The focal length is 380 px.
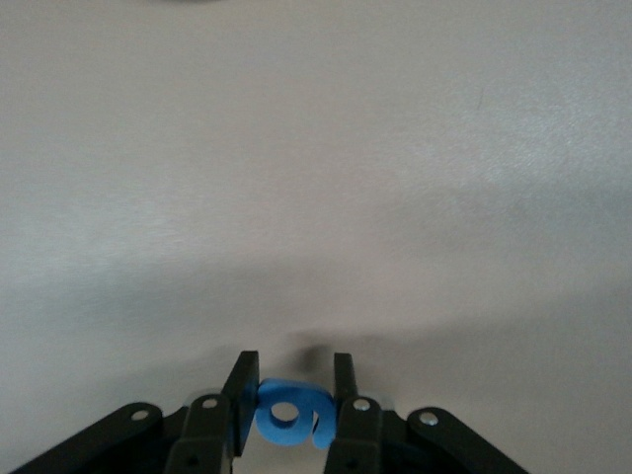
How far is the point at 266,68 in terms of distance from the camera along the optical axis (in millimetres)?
179

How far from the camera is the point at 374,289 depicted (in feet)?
0.586

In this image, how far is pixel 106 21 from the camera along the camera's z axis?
0.603 feet

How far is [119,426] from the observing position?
0.104 meters

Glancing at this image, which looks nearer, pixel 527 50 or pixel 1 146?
pixel 527 50

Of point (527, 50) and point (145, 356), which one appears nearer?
point (527, 50)

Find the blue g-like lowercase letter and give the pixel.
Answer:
[286,415]

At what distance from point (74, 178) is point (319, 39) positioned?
0.137 metres

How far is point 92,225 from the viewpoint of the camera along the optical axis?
189 mm

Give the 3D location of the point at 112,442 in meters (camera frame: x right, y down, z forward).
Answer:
(-0.053, 0.051, 0.096)

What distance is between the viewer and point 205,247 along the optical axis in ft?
0.605

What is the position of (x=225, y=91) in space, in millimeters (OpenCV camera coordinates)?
(-44, -71, 181)

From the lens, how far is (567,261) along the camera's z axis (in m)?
0.171

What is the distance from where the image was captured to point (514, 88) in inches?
6.69

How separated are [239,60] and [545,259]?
0.552ft

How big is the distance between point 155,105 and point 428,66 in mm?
130
